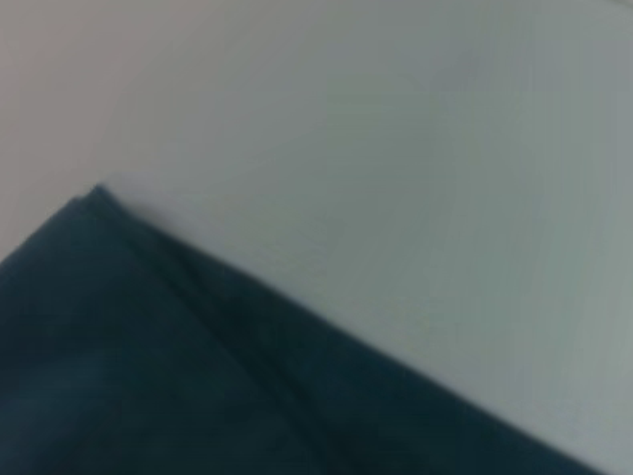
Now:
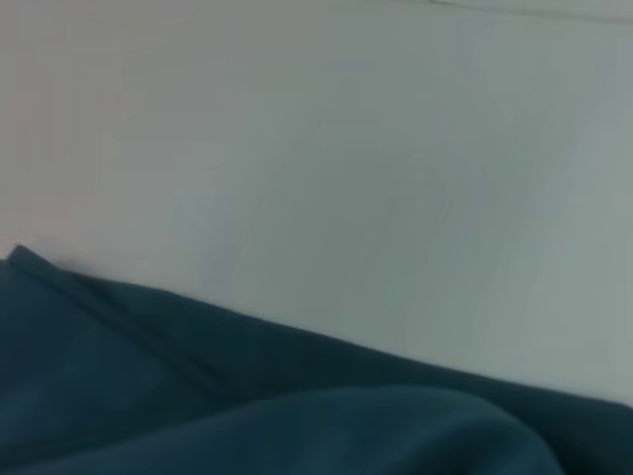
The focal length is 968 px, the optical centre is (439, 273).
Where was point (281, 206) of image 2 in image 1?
[391, 209]
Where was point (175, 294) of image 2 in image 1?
[266, 287]
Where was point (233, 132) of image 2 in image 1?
[346, 105]
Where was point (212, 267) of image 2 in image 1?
[309, 263]
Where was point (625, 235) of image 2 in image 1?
out of view
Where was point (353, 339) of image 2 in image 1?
[456, 388]
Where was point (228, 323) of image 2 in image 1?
[321, 336]
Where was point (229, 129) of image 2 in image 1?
[343, 100]
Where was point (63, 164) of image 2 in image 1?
[153, 96]
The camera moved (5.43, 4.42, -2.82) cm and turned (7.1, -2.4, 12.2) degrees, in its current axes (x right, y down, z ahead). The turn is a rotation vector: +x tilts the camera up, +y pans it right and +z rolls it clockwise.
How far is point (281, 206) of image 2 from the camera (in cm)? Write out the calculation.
In image 1: (391, 209)
Lens distortion: small
Without the rotation = (391, 209) rotated by (-7.1, 2.4, -12.2) degrees = (432, 336)
Disparity in x = 432 - 281 = 151 px
Pixels from centre = 432 - 439 = -7 px
Depth = (focal length * move right - pixels from centre * move ahead) / disparity = (968 * 5.43 - (-7) * (-2.82)) / 151 = (5256.24 - 19.74) / 151 = 5236.5 / 151 = 34.7 cm
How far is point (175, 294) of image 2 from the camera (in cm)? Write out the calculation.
In image 1: (266, 287)
Lens distortion: small
Without the rotation = (266, 287) rotated by (-7.1, 2.4, -12.2) degrees = (325, 439)
Disparity in x = 325 - 175 = 150 px
Pixels from centre = 325 - 439 = -114 px
Depth = (focal length * move right - pixels from centre * move ahead) / disparity = (968 * 5.43 - (-114) * (-2.82)) / 150 = (5256.24 - 321.48) / 150 = 4934.76 / 150 = 32.9 cm
